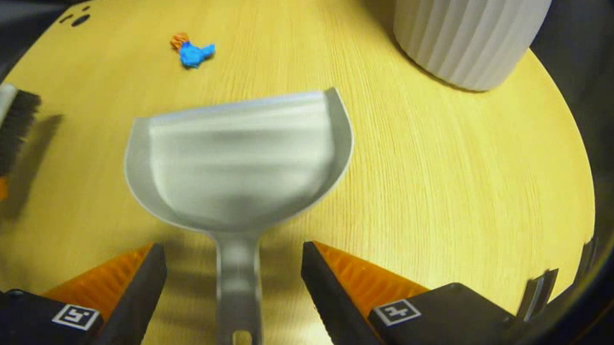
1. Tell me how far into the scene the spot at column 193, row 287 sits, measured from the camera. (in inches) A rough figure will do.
8
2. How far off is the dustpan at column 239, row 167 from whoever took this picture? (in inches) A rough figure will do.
9
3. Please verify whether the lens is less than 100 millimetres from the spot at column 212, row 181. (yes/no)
no
